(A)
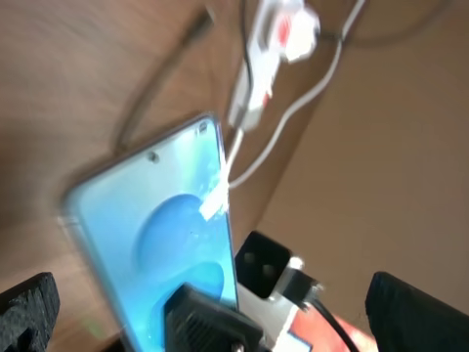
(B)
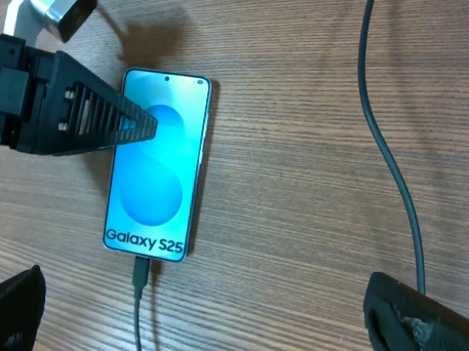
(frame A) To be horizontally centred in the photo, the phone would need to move right.
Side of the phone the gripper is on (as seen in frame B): right
